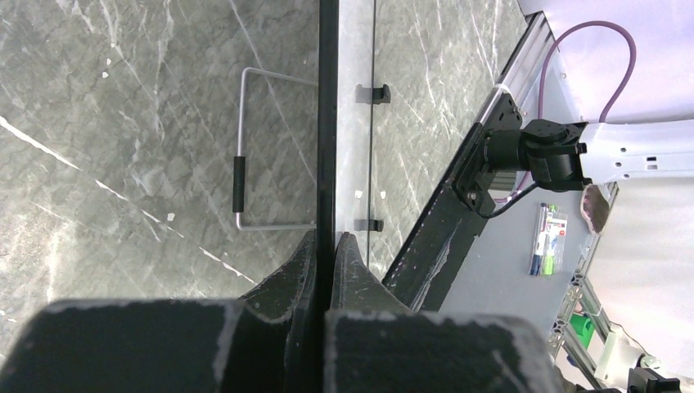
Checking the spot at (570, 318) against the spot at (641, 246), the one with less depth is the spot at (570, 318).
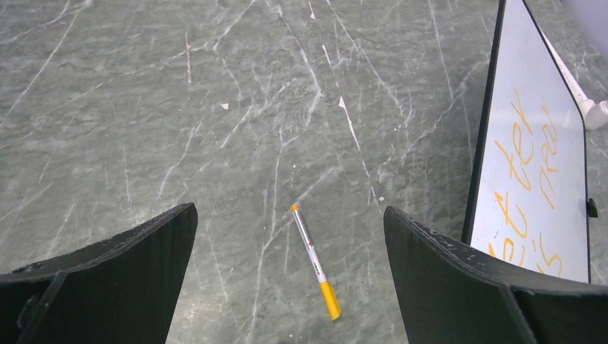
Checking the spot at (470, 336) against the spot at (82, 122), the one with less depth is the spot at (470, 336).
